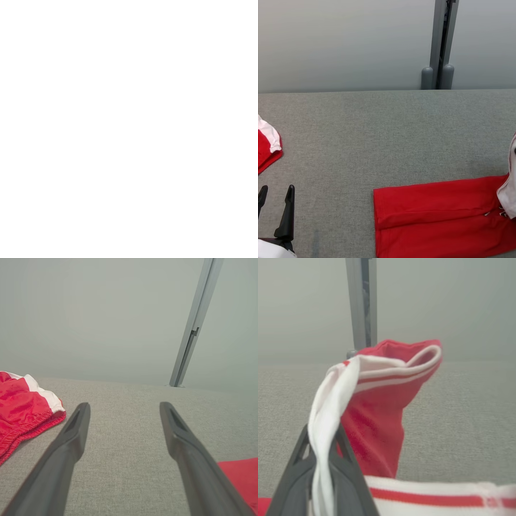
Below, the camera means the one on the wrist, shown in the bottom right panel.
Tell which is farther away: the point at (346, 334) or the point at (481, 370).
The point at (346, 334)

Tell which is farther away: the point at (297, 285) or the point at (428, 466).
The point at (297, 285)

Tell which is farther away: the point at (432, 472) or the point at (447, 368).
The point at (447, 368)

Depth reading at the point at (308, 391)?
Approximately 33.7 centimetres

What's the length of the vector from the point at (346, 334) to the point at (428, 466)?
Approximately 50.7 centimetres

